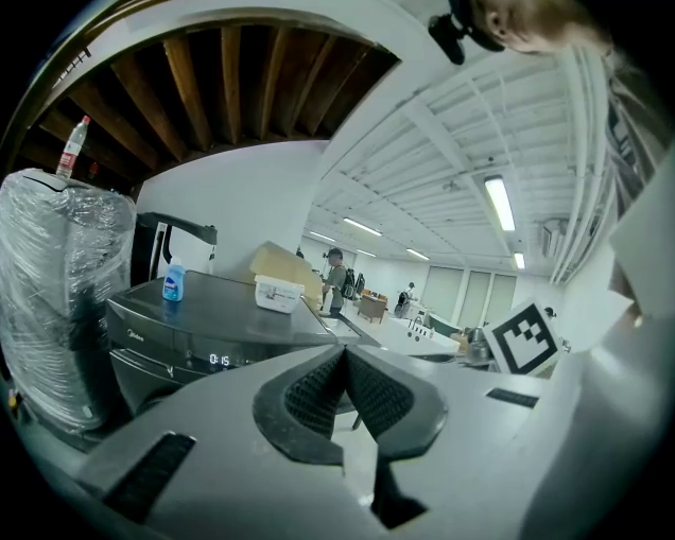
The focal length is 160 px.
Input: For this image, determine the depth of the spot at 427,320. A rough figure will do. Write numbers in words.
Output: Four hundred seventy-eight centimetres
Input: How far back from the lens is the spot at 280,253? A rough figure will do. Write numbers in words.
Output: One hundred fifty-four centimetres
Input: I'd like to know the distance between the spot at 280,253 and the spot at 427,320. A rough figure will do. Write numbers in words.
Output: Five hundred fifteen centimetres
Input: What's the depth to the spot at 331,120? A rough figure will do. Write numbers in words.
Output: One hundred thirty-one centimetres
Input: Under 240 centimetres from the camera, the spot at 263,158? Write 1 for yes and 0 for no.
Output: 1
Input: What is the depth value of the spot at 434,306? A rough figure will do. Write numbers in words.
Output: Five hundred centimetres
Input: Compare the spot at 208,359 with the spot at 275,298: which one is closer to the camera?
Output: The spot at 208,359
